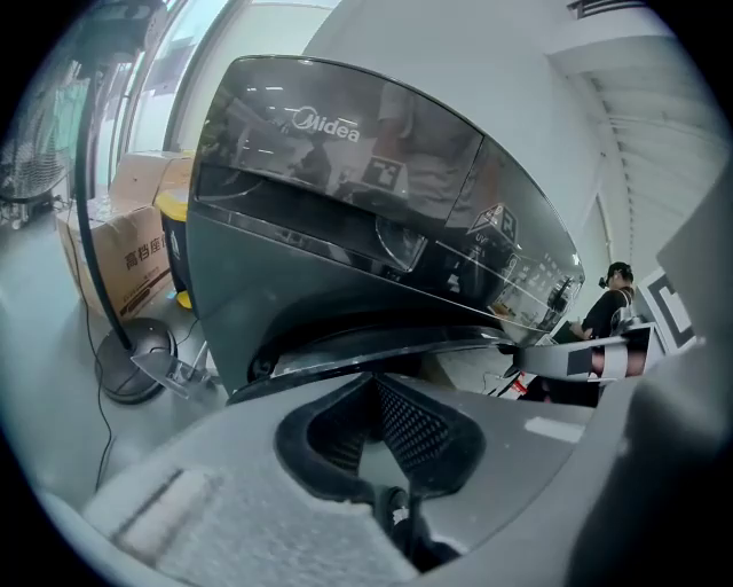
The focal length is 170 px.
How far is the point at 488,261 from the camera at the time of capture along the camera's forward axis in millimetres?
138

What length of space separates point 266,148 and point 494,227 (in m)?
0.181

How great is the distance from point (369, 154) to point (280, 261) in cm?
10.2

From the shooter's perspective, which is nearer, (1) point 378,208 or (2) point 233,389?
(1) point 378,208

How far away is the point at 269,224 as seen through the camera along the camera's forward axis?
0.114 metres

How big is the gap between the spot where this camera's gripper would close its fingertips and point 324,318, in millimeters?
77

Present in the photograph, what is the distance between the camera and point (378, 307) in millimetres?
158

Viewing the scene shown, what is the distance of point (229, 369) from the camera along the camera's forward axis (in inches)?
8.45

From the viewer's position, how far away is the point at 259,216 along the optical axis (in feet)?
0.361

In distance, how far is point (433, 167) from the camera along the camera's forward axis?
98 millimetres

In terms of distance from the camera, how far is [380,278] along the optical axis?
141 millimetres

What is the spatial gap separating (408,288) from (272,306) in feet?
0.422

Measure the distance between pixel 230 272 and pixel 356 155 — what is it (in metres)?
0.141

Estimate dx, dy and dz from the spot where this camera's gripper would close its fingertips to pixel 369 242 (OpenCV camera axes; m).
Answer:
(-0.007, -0.089, 0.015)

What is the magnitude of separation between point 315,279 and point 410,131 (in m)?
0.128

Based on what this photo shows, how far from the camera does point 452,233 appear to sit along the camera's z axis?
123 mm

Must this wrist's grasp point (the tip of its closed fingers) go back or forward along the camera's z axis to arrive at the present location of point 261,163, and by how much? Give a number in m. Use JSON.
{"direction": "back", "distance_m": 0.019}

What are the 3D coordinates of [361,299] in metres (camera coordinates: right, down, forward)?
(-0.005, 0.009, 0.153)

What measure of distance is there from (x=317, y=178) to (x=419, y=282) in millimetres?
112

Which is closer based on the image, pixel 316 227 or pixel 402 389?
pixel 402 389

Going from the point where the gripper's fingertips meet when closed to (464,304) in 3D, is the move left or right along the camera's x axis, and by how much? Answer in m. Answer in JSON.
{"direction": "right", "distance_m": 0.090}

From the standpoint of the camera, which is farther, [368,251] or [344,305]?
[344,305]

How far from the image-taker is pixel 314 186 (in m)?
0.102

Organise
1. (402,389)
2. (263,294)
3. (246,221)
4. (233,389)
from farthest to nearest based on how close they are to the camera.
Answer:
(233,389)
(263,294)
(246,221)
(402,389)

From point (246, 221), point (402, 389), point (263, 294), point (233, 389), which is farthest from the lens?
point (233, 389)

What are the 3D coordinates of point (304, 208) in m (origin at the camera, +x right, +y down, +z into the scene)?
(-0.044, -0.057, 0.110)

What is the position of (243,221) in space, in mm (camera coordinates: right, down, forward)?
(-95, -52, 111)
